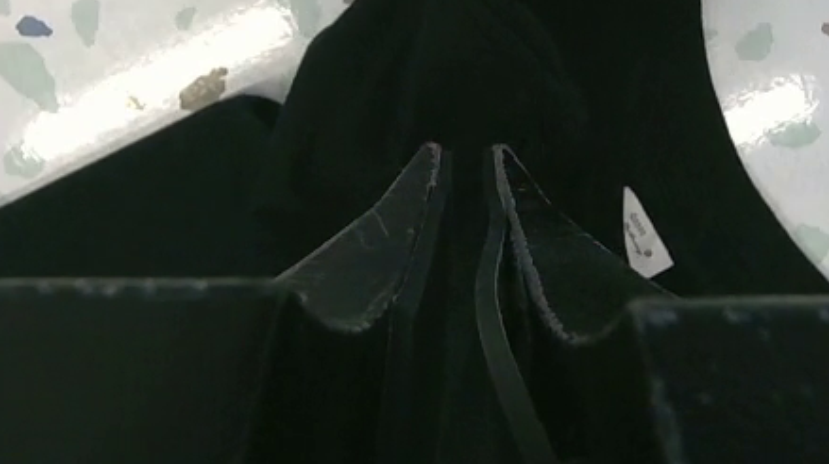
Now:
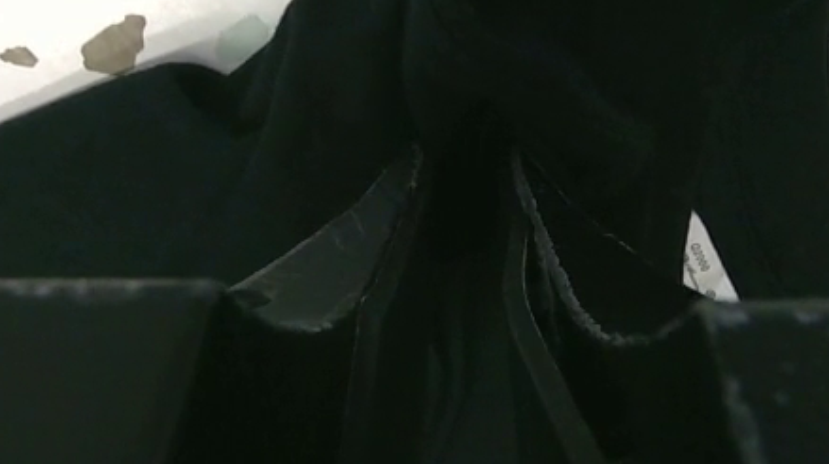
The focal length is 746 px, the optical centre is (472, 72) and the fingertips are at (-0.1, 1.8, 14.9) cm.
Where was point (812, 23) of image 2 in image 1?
[691, 43]
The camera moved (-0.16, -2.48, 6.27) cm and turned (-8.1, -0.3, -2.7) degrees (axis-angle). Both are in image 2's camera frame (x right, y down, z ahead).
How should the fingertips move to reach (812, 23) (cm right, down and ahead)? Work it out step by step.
Match in image 1: (691, 43)
Lens distortion: small
Corrected for the turn = (691, 43) rotated by (8.1, 0.3, 2.7) degrees = (702, -53)
Shift in x = 702 - 812 = -110 px
Pixels from centre = 702 - 472 = 230 px
Depth = (focal length * move right - pixels from centre * move ahead) / shift = (746 * (-0.16) - 230 * 6.27) / (-110) = (-119.36 - 1442.1) / (-110) = -1561.46 / (-110) = 14.2 cm
Right of the camera = (x - centre x) * depth / focal length = (812 - 472) * 14.2 / 746 = 6.5 cm
Down from the camera = (y - centre y) * depth / focal length = (23 - 72) * 14.2 / 746 = -0.9 cm
From the fingertips = (right, down, depth) - fingertips = (6.5, -0.9, 14.2) - (-0.1, 1.8, 14.9) = (6.6, -2.7, -0.7) cm
If I closed now, would that point be between the fingertips? no
